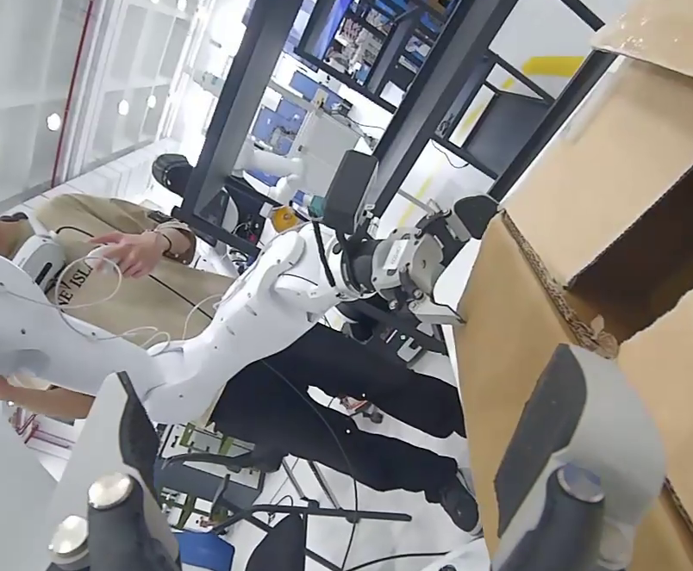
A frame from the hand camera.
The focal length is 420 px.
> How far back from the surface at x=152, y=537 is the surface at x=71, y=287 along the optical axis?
74.2 cm
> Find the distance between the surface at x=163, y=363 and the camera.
61.4 cm
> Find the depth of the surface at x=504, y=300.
30.5 cm
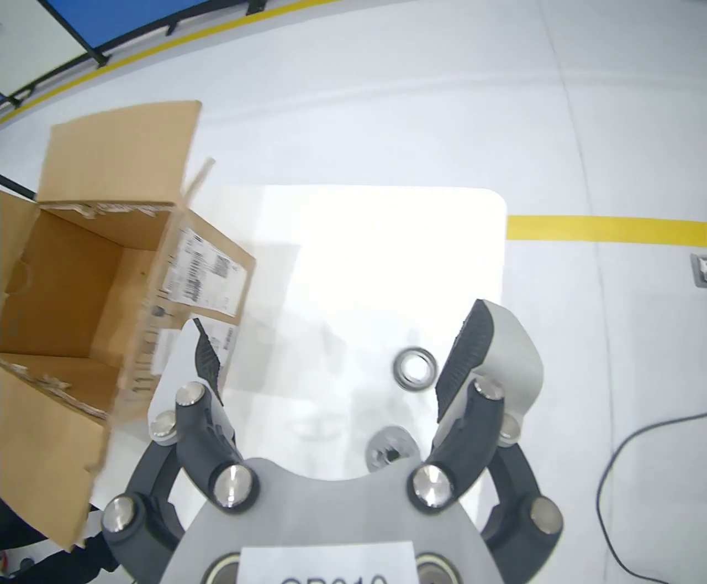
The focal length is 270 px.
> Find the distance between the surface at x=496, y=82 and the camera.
107.6 cm
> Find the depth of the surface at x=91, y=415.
25.5 cm
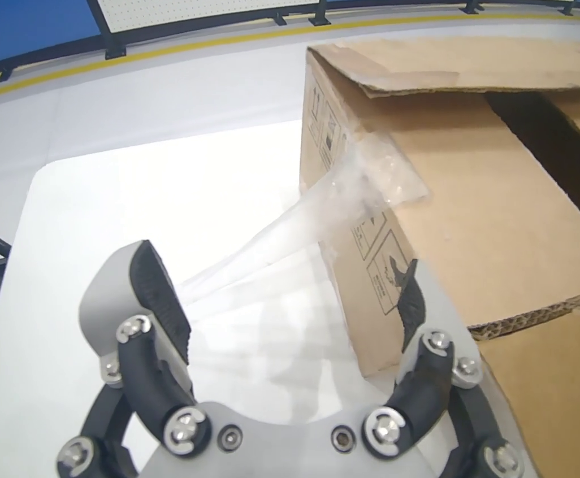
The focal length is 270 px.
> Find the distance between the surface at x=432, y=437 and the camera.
21.7 cm
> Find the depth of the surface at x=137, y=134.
134.3 cm
